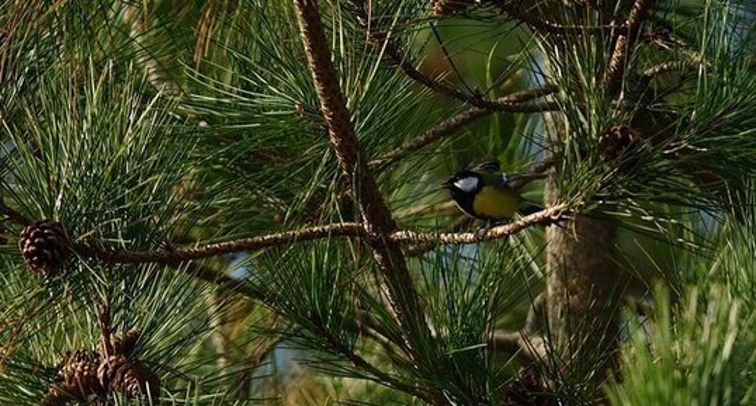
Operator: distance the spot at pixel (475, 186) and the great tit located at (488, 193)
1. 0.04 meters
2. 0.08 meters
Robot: 1
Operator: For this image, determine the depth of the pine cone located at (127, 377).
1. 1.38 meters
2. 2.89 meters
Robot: 2
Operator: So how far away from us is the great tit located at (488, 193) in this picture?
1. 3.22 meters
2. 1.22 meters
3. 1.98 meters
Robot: 1
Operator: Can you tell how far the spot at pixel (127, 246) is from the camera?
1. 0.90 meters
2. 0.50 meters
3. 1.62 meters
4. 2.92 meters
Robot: 4
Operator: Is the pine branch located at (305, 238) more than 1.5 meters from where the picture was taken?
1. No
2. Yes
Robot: 2
